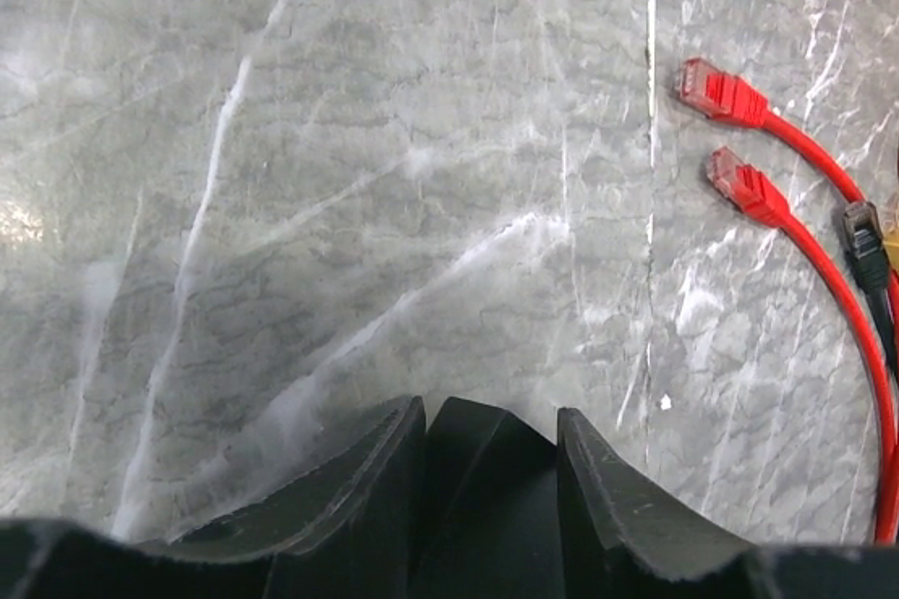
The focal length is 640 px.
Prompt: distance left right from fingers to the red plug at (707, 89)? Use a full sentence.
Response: Seen from the wrist camera, the red plug at (707, 89) is offset from the fingertips by 2.6 inches to the right.

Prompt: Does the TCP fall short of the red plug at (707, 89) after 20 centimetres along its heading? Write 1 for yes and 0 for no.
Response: 0

